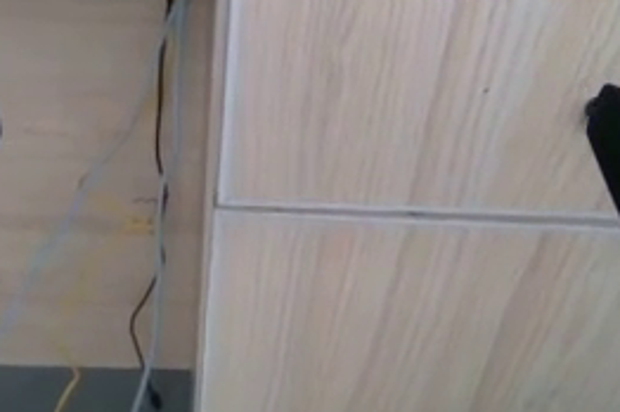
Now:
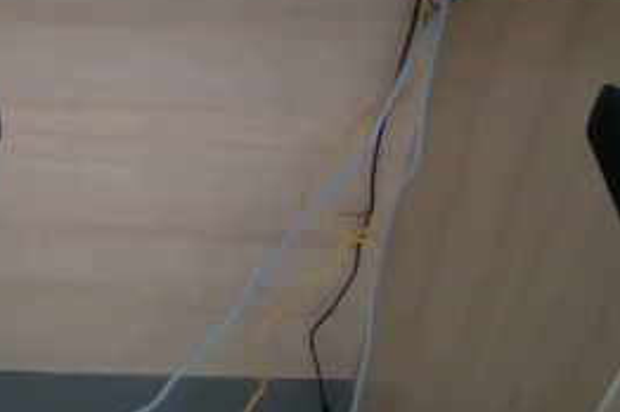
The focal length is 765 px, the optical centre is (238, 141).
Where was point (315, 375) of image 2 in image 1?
[139, 364]
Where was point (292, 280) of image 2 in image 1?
[103, 268]
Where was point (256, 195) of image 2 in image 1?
[53, 180]
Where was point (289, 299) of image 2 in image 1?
[105, 287]
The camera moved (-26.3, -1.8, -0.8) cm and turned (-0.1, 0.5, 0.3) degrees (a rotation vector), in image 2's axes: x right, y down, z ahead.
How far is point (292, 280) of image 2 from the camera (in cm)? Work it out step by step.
In image 1: (103, 268)
Lens distortion: small
With the camera's turn undone = (103, 268) rotated by (0.1, -0.5, -0.3) degrees = (97, 268)
Parallax in x = 97 - 292 = -195 px
Pixels from centre = 97 - 238 = -141 px
Depth = (focal length · move right - pixels from centre · move ahead) / parallax = (765 · (-26.3) - (-141) · (-0.8)) / (-195) = (-20119.5 - 112.8) / (-195) = -20232.3 / (-195) = 103.8 cm
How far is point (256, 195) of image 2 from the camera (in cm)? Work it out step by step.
In image 1: (53, 180)
Lens distortion: small
With the camera's turn undone = (53, 180) rotated by (0.1, -0.5, -0.3) degrees = (46, 180)
Parallax in x = 46 - 256 = -210 px
Pixels from centre = 46 - 238 = -192 px
Depth = (focal length · move right - pixels from centre · move ahead) / parallax = (765 · (-26.3) - (-192) · (-0.8)) / (-210) = (-20119.5 - 153.6) / (-210) = -20273.1 / (-210) = 96.5 cm
